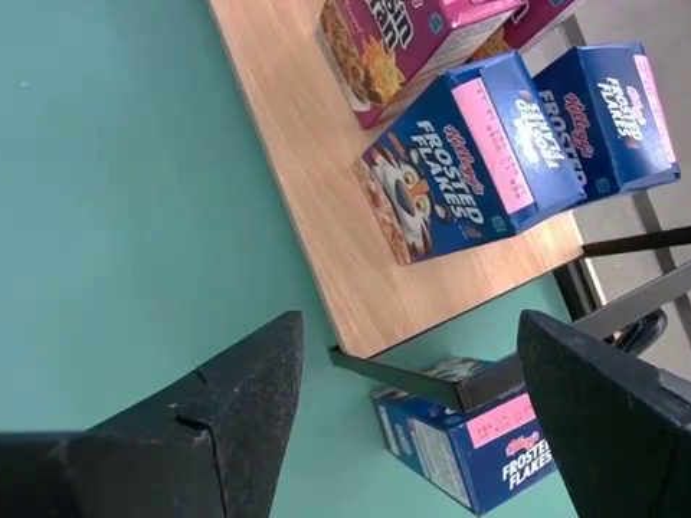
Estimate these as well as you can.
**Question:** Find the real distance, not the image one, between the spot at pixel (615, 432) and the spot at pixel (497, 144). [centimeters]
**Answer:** approx. 14.3 cm

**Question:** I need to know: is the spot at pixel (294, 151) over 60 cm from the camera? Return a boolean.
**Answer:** false

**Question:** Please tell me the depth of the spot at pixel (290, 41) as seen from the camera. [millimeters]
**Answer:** approx. 303 mm

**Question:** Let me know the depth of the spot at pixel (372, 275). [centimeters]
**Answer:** approx. 29.9 cm

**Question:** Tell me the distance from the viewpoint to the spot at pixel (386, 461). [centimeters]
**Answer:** approx. 33.5 cm

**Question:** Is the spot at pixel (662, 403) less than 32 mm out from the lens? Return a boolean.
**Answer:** false

